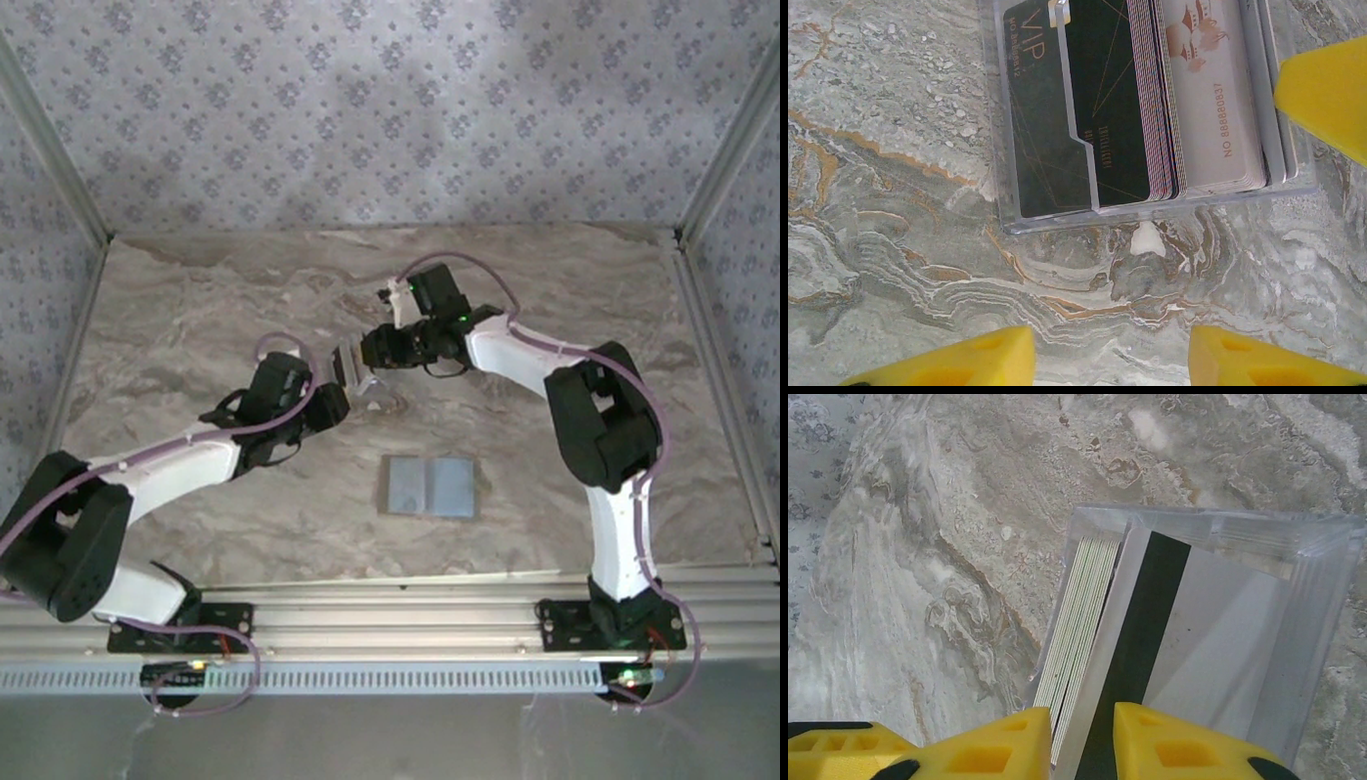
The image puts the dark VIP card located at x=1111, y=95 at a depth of thirteen centimetres.
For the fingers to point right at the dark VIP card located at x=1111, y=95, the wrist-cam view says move up.
